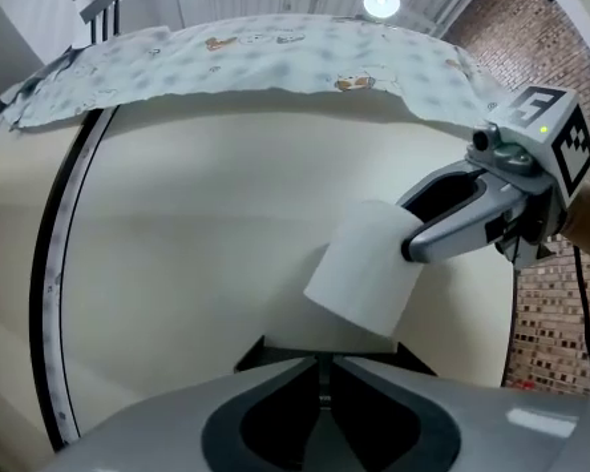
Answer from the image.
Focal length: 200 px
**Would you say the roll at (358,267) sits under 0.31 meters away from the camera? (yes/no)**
yes

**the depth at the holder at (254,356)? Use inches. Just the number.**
7.1

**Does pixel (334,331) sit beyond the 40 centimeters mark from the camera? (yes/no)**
no

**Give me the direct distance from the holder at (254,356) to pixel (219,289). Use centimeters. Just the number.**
10.8

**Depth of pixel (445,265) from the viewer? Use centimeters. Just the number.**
23.3

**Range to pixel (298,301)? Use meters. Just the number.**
0.241

